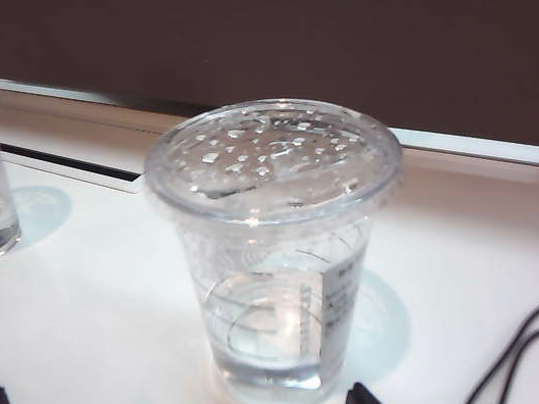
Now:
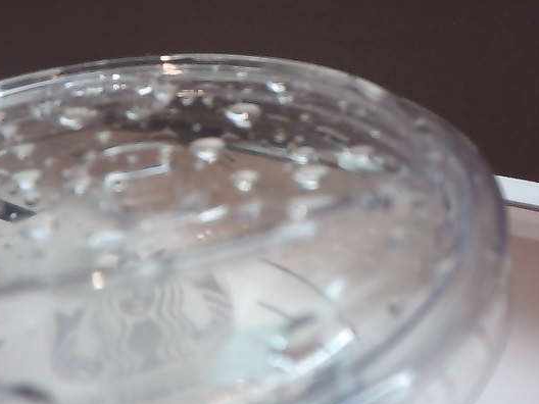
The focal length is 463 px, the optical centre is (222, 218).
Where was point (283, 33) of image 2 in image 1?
[309, 46]
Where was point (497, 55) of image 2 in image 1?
[450, 58]
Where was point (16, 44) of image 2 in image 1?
[103, 56]
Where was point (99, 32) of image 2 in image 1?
[172, 46]
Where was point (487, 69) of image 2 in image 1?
[445, 67]
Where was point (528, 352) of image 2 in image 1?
[466, 235]
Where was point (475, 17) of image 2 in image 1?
[435, 35]
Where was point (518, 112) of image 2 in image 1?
[466, 94]
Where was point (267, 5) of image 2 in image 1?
[299, 28]
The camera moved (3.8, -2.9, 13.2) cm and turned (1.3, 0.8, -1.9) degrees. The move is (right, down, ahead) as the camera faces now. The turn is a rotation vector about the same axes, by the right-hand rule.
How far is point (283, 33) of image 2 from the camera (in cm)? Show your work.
Match in image 1: (309, 46)
Lens distortion: small
With the camera's turn undone = (309, 46) rotated by (-1.3, -0.8, 1.9) degrees = (307, 61)
Disparity in y = 61 - 33 = 28 px
Pixels from centre = 61 - 218 = -157 px
Depth = (focal length × move down - pixels from centre × move ahead) / disparity = (463 × (-2.9) - (-157) × 13.2) / 28 = (-1342.7 - (-2072.4)) / 28 = 729.7 / 28 = 26.1 cm
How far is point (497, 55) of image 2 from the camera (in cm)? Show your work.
Match in image 1: (450, 58)
Lens distortion: small
With the camera's turn undone = (450, 58) rotated by (-1.3, -0.8, 1.9) degrees = (445, 78)
Disparity in x = 445 - 497 = -52 px
Pixels from centre = 445 - 222 = 223 px
Depth = (focal length × move right - pixels from centre × move ahead) / disparity = (463 × 3.8 - 223 × 13.2) / (-52) = (1759.4 - 2943.6) / (-52) = -1184.2 / (-52) = 22.8 cm
